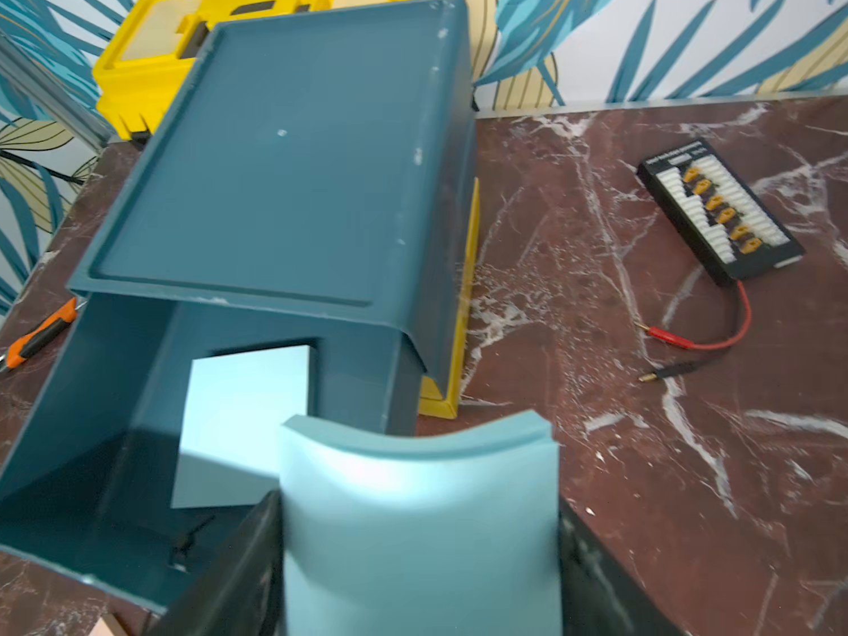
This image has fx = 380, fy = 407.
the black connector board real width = 0.076 m.
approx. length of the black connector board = 0.141 m.
